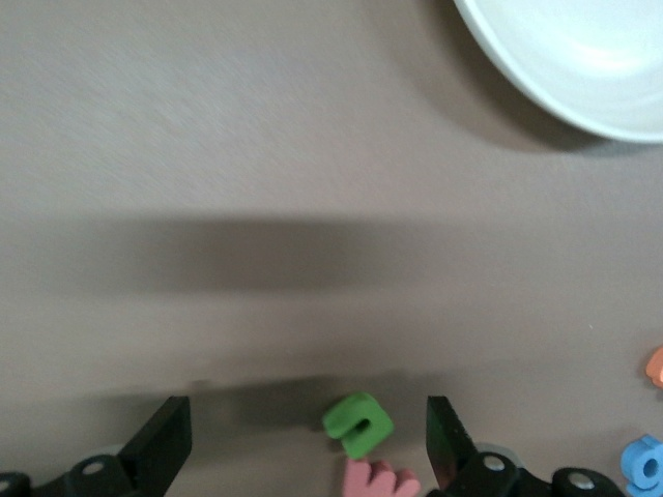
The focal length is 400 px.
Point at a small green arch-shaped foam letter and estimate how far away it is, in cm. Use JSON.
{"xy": [357, 422], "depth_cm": 17.7}
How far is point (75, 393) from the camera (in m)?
0.150
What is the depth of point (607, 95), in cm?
16.2
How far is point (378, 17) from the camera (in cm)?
15.4
